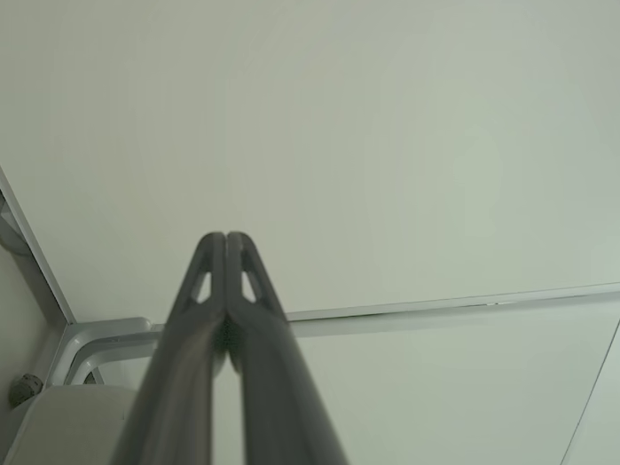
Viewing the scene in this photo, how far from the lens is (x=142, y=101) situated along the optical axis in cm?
62.3

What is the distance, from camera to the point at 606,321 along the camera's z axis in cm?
98.5

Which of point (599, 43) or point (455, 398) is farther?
point (455, 398)

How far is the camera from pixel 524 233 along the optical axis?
0.857 m

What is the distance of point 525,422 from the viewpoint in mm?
1181

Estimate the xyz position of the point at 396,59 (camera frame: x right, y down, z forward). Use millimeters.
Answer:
(124, -251, 644)

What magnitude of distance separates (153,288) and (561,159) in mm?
763

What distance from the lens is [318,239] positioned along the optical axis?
32.11 inches

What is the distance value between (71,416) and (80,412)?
0.014 meters

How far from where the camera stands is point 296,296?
0.891 metres

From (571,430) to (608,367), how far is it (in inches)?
10.50

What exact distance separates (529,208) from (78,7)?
2.621ft

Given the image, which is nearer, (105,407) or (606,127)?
(105,407)

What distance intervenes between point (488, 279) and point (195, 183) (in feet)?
1.968

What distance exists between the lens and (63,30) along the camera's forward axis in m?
0.549

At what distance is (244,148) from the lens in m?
0.692

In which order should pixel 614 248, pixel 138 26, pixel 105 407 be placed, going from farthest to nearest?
1. pixel 614 248
2. pixel 105 407
3. pixel 138 26

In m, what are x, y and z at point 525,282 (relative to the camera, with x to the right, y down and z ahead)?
(0.417, 0.097, 0.928)

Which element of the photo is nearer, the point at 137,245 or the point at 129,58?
the point at 129,58

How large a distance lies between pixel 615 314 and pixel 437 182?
0.512 meters

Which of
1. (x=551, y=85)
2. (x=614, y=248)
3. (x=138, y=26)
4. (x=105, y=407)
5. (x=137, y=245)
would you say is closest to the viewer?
(x=138, y=26)

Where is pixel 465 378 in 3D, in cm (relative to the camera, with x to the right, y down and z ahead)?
(34.8, 33.2, 106.4)

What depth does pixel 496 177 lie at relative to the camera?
2.561ft
